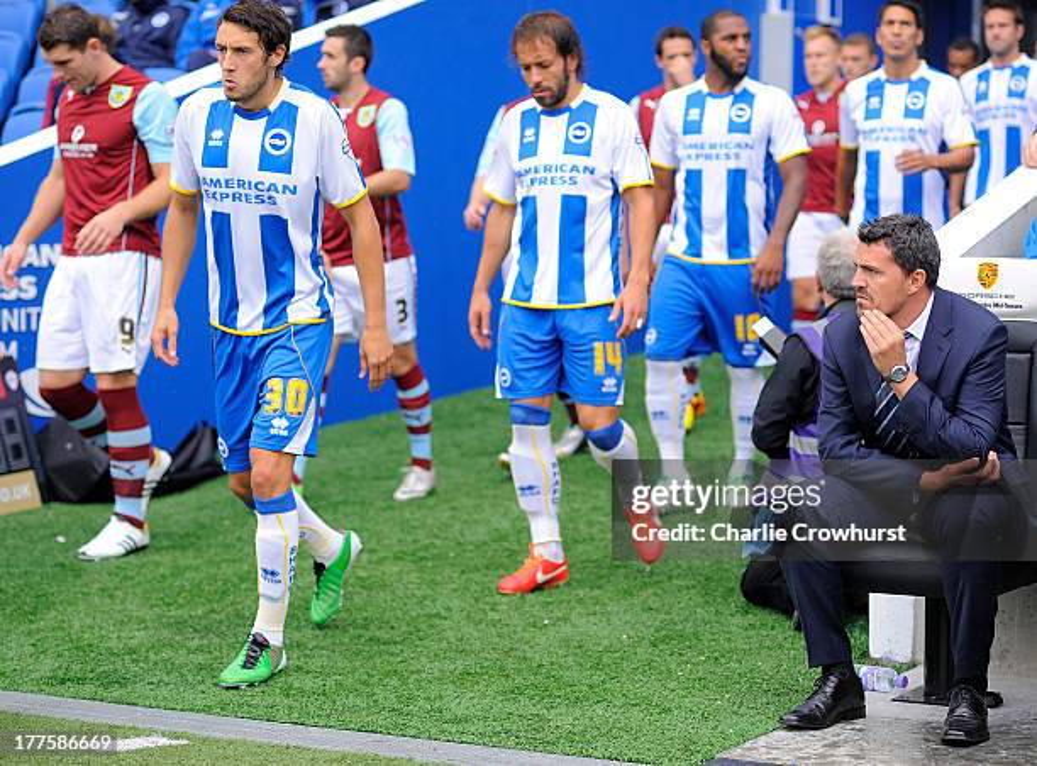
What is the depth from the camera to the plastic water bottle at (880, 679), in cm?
572.3
